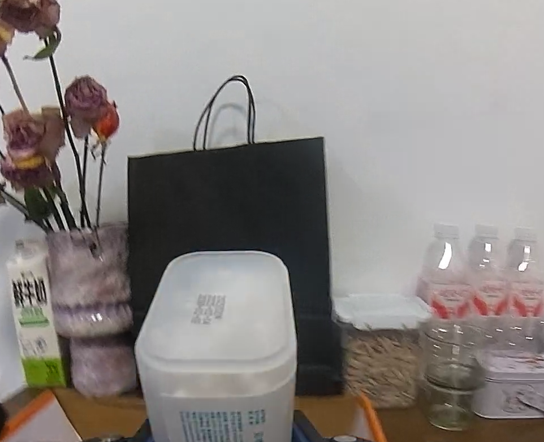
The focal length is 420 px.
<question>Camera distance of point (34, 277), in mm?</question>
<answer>Somewhere near 553 mm.</answer>
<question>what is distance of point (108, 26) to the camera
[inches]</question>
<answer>24 in, roughly.</answer>
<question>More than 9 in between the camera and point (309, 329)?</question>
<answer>yes</answer>
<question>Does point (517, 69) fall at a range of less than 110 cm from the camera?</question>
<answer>yes</answer>
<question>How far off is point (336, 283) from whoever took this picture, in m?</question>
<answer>Estimated at 0.59 m.</answer>
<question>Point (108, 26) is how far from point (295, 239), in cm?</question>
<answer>Looks like 48 cm.</answer>
